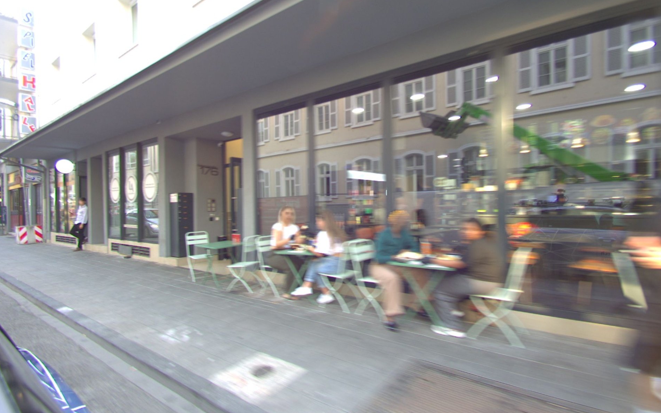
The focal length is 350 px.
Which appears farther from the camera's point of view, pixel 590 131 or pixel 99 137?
pixel 99 137

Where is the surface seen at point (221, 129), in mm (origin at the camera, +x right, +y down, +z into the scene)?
(-2431, -1674, 7718)

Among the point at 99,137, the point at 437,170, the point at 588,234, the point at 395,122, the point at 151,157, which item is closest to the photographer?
the point at 395,122

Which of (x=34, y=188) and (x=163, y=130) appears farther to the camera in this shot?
(x=34, y=188)

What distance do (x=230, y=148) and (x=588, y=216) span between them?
822 cm

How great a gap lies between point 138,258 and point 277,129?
571cm

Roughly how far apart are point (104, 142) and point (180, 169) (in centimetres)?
394

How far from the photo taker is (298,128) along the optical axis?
24.1 ft

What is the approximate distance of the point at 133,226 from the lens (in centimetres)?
966

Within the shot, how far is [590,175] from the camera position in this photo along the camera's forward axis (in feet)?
28.5

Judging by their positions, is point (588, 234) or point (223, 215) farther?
point (223, 215)

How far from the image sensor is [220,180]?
9125 millimetres

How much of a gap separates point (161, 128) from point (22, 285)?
4288 millimetres

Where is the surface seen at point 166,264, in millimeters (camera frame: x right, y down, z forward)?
(-3992, 1358, 8398)

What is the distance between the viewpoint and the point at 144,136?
9097 millimetres

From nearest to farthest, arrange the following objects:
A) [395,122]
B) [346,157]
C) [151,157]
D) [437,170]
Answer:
[395,122], [346,157], [151,157], [437,170]

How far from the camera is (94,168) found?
38.5 feet

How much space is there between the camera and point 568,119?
517 inches

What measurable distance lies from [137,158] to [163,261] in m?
4.92

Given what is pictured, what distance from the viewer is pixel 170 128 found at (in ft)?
27.2

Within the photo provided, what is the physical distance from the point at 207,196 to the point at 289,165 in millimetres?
2857

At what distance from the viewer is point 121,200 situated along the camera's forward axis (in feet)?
33.1

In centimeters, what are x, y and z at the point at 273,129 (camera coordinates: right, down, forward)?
(-112, -146, 678)
